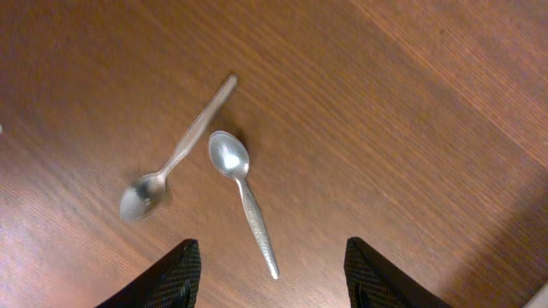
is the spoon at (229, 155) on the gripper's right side no
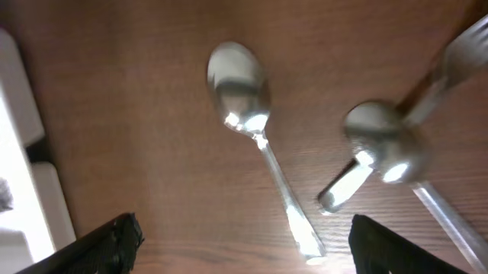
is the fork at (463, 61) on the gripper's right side yes
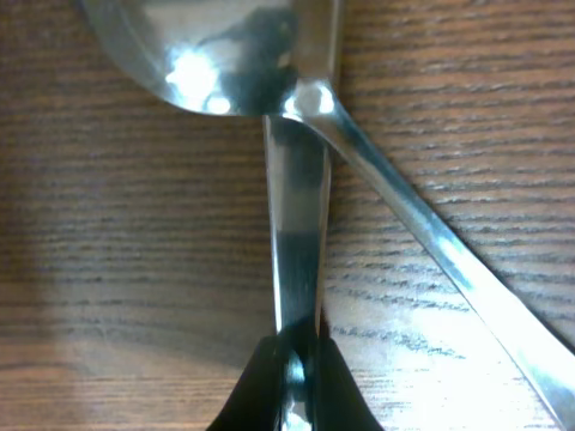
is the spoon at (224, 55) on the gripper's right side no
